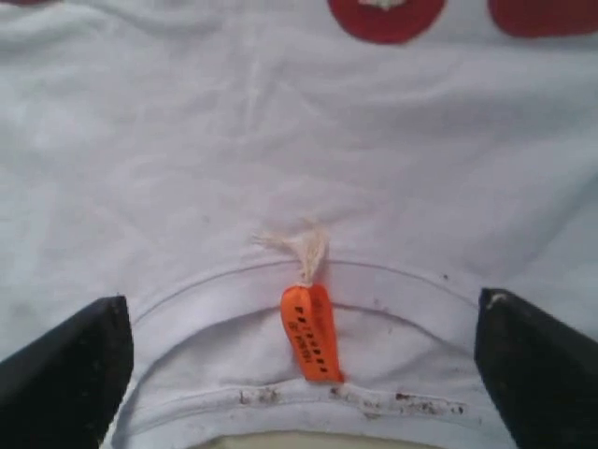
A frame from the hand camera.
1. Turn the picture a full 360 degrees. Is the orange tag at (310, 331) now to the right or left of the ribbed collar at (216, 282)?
right
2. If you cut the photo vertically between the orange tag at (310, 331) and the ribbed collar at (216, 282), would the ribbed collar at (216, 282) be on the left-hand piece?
yes
